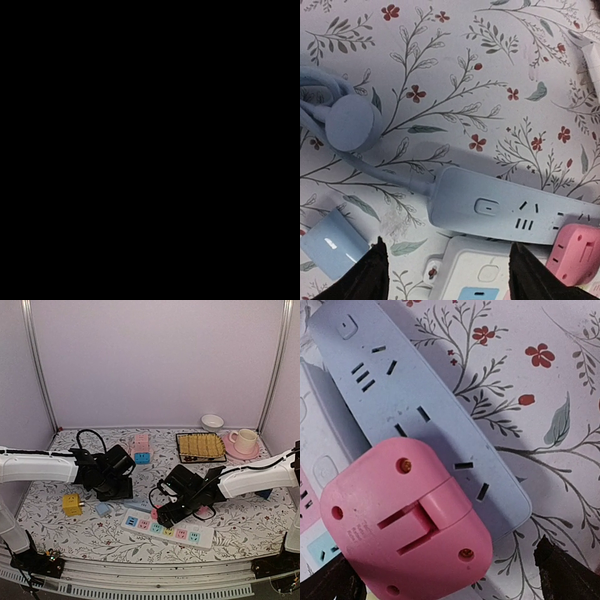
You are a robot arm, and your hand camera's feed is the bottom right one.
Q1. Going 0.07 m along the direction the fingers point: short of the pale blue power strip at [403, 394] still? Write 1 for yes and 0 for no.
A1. 0

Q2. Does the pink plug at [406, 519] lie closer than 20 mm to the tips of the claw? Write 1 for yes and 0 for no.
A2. 0

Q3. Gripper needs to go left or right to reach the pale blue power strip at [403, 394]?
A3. left

